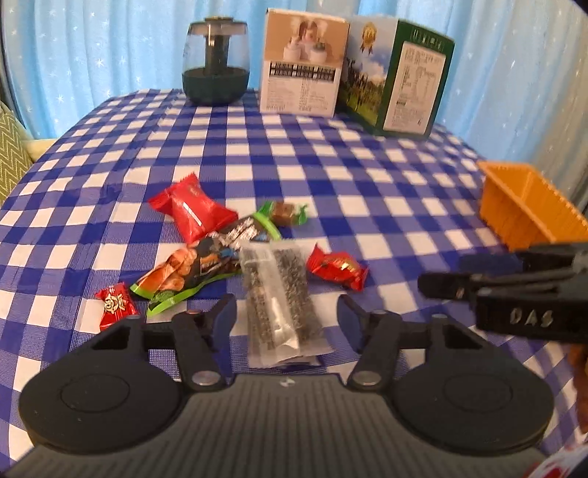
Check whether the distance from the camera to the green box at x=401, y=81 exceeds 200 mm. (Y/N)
Y.
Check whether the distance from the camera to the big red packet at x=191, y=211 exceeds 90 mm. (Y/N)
Y.
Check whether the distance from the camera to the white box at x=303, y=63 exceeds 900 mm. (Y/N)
N.
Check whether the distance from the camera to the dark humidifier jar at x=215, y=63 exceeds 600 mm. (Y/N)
N.
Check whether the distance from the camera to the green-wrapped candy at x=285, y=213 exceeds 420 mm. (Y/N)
N.
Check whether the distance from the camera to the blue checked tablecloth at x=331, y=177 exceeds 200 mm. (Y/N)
Y.
